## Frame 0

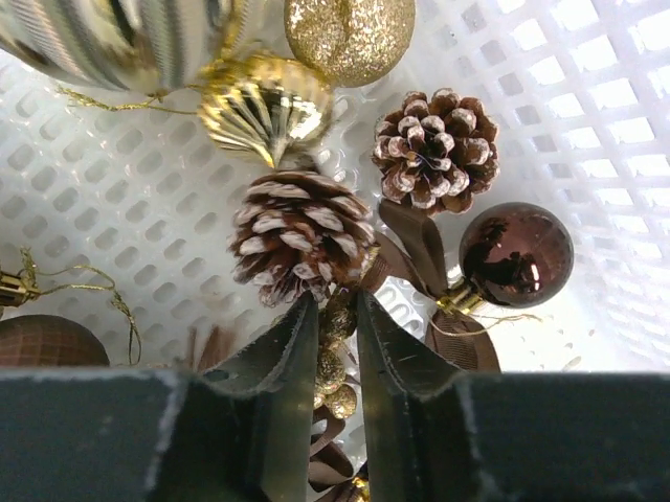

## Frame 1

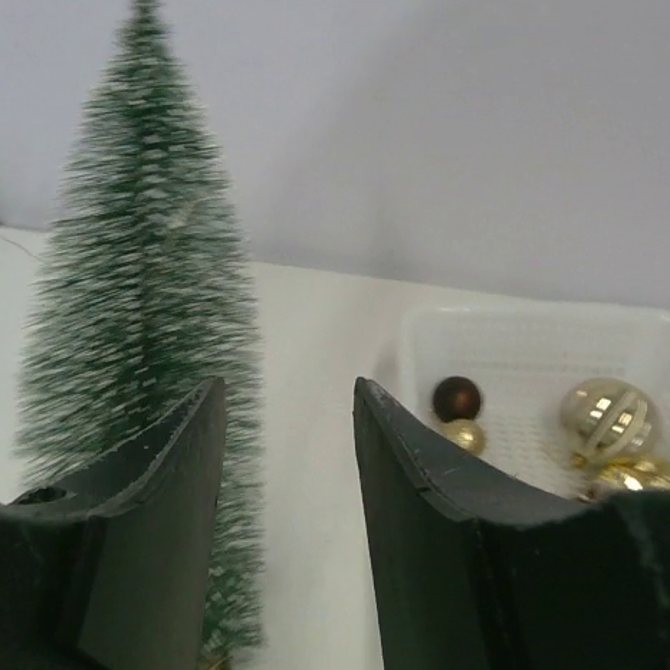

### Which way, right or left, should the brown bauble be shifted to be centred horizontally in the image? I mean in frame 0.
Left.

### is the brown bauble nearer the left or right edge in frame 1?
Right.

